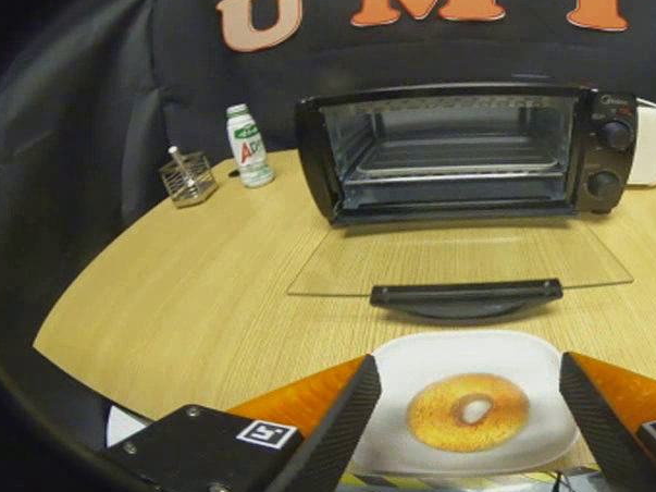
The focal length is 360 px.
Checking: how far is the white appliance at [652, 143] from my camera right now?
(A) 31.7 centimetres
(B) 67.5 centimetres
A
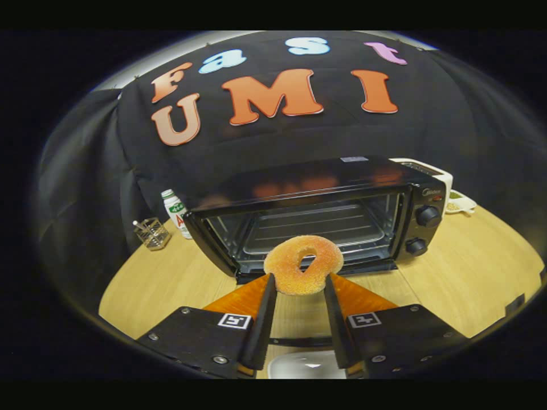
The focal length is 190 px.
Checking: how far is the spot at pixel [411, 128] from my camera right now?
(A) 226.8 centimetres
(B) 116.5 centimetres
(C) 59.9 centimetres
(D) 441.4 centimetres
C
